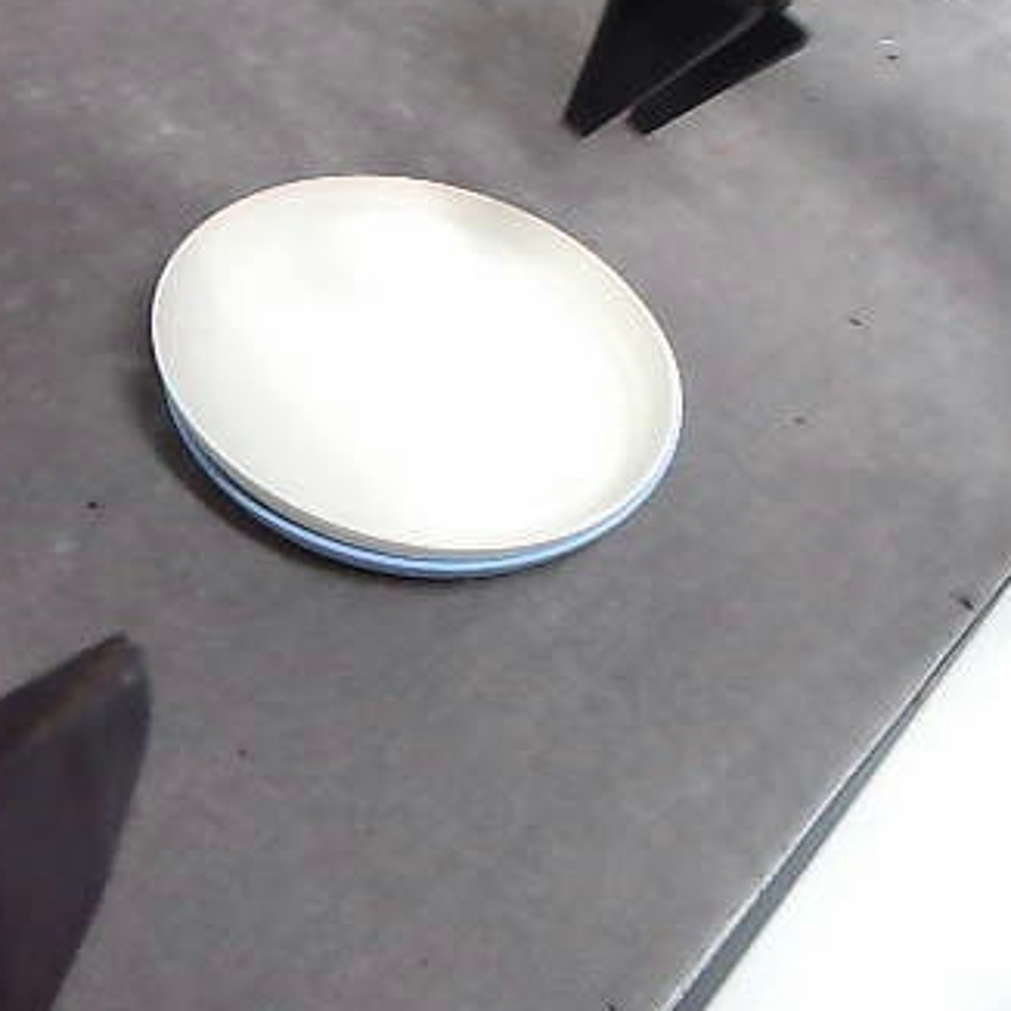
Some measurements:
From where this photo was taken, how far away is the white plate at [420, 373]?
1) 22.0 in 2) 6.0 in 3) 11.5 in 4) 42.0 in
1) 22.0 in
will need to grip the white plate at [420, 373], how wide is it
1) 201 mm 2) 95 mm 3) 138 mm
1) 201 mm
